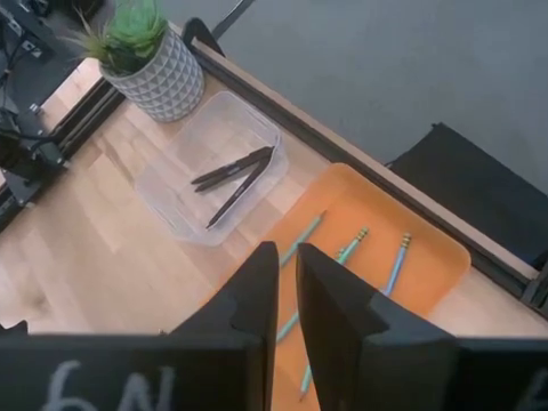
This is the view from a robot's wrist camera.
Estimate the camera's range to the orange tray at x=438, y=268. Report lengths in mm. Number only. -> 425
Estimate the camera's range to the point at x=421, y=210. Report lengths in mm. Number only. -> 444
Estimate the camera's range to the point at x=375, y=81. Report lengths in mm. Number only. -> 1502
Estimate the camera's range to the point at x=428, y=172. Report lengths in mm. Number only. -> 812
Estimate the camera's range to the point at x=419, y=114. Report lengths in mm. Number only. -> 1395
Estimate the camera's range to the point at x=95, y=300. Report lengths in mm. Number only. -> 576
